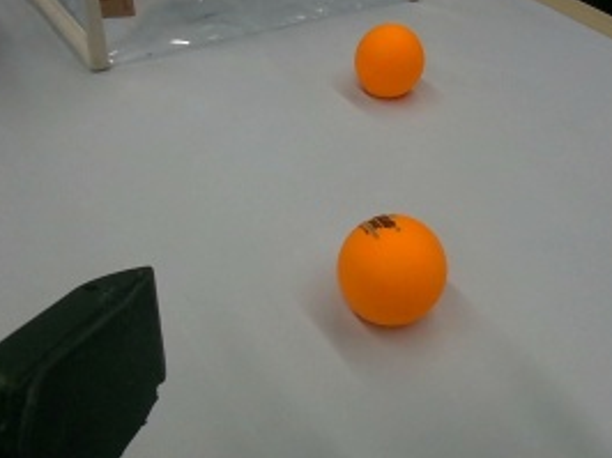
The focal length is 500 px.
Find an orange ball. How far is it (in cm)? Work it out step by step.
Position in the image: (392, 256)
Edges: (392, 215), (392, 325)
Size in pixels = 325 - 215 = 110 px
Actual size ≈ 3.8 cm
Depth = focal length · actual size / size in pixels = 500 · 3.8 / 110 = 17.3 cm
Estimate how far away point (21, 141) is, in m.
0.24
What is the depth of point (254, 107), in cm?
27.5
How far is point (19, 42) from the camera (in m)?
0.29
